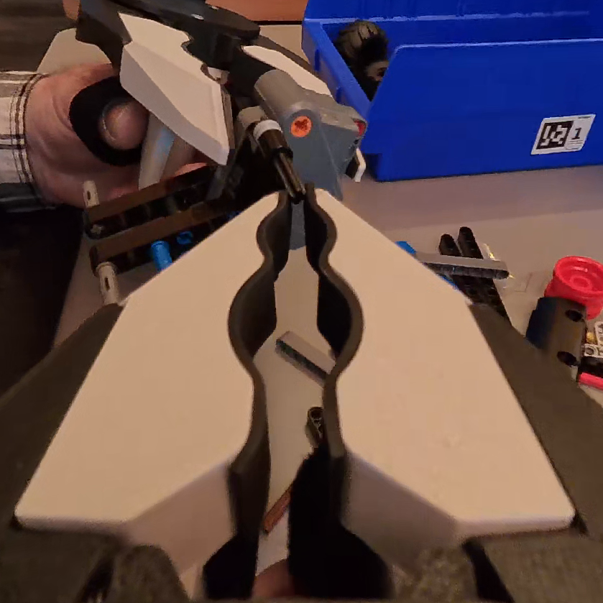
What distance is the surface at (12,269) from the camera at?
11.8in.

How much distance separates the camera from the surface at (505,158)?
16.2in.

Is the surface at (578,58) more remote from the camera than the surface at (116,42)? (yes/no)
Yes.

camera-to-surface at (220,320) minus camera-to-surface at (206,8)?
-6.6in.

